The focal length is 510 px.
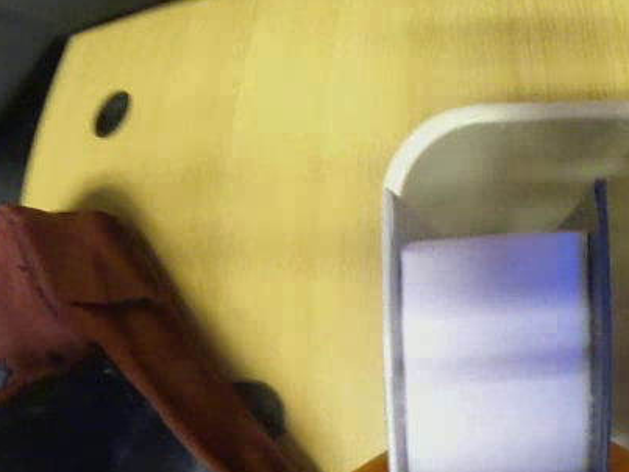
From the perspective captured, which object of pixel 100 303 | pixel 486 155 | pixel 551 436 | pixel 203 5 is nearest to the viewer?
pixel 551 436

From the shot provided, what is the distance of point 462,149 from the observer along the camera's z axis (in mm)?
150

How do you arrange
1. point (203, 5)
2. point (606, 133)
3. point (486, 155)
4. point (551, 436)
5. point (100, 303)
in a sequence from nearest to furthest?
point (551, 436), point (606, 133), point (486, 155), point (100, 303), point (203, 5)

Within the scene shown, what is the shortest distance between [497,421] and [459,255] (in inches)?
1.54

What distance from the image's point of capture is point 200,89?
433 mm

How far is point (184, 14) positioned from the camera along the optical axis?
0.47 m

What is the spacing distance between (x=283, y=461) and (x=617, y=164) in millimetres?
298

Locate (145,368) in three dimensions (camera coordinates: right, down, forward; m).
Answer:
(-0.120, 0.096, 0.313)

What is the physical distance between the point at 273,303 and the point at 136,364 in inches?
4.49

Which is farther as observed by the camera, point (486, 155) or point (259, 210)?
point (259, 210)

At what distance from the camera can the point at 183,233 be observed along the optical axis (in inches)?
16.16

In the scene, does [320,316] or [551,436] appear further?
[320,316]

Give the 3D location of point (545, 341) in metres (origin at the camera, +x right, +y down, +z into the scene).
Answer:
(0.044, 0.024, 0.087)

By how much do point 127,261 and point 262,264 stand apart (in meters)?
0.11

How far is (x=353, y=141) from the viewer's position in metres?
0.36

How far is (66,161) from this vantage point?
0.51m

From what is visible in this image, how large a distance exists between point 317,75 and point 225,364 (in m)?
0.26

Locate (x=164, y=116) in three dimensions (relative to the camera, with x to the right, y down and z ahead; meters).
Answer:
(-0.149, -0.123, 0.446)

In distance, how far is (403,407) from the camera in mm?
95

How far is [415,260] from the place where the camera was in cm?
10.1

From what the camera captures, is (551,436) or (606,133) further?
(606,133)

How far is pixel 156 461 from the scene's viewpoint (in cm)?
33.9

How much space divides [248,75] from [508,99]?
0.726ft
